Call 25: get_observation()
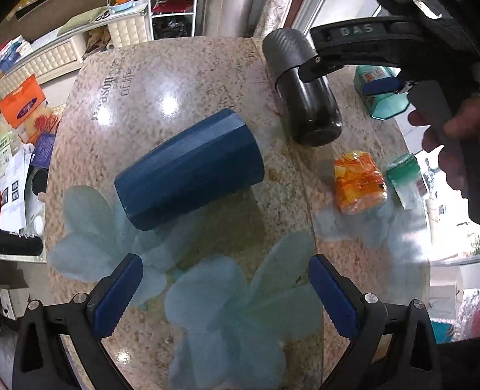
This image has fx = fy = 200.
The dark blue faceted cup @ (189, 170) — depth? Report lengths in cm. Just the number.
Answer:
14
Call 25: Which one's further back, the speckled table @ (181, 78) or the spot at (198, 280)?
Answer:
speckled table @ (181, 78)
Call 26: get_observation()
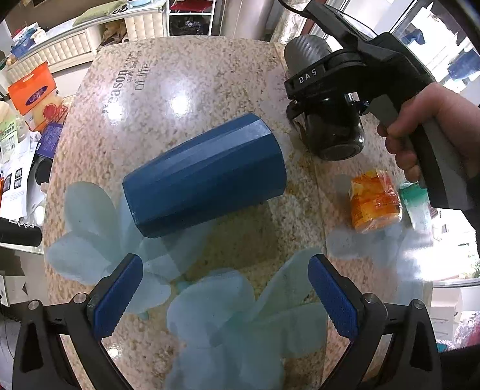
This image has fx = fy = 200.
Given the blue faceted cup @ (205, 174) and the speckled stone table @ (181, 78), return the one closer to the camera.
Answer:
blue faceted cup
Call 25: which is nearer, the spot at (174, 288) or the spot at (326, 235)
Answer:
spot at (174, 288)
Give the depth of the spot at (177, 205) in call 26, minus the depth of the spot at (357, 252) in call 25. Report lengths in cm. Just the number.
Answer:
-9
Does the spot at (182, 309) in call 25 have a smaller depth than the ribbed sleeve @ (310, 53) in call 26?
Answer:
yes
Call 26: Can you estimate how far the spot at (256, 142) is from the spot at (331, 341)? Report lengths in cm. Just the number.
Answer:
24
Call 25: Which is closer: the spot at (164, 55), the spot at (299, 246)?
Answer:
spot at (299, 246)
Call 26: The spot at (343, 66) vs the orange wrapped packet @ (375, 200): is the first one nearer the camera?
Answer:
yes
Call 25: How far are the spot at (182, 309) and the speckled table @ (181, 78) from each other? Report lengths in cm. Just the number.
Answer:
29
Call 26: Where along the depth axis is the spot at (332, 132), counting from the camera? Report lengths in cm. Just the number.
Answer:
18
